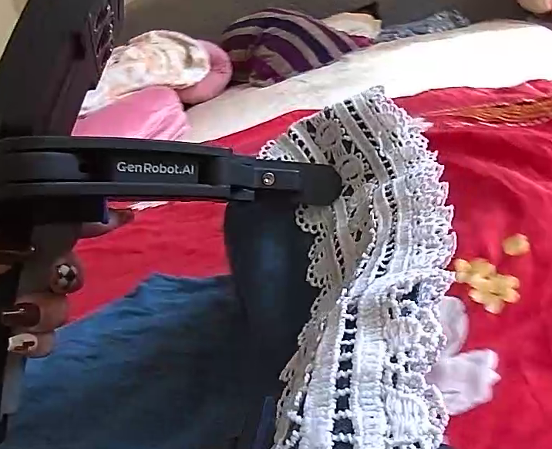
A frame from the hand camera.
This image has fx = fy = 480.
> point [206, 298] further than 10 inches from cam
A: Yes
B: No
A
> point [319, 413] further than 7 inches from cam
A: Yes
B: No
B
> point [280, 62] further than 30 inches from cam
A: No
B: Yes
B
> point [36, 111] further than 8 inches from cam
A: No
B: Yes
A
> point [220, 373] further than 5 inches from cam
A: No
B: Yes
B
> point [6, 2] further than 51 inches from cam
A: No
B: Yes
B
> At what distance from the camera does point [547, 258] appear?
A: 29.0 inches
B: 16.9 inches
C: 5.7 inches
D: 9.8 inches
D
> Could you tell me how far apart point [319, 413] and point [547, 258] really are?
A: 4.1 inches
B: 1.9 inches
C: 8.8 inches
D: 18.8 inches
C
